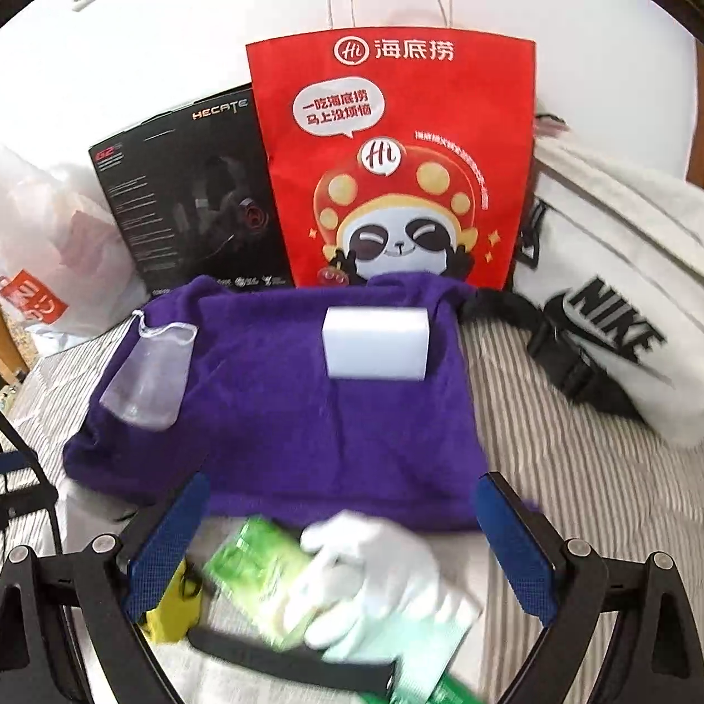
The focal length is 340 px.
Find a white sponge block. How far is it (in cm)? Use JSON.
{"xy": [377, 343], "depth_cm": 25.8}
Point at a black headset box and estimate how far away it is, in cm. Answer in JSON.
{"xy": [190, 195], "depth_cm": 29.0}
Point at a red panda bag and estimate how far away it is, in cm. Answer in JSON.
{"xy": [390, 162], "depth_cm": 24.2}
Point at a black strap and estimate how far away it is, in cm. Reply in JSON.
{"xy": [290, 663], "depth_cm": 14.8}
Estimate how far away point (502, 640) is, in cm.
15.0
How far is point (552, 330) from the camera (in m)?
0.26
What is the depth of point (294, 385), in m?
0.29
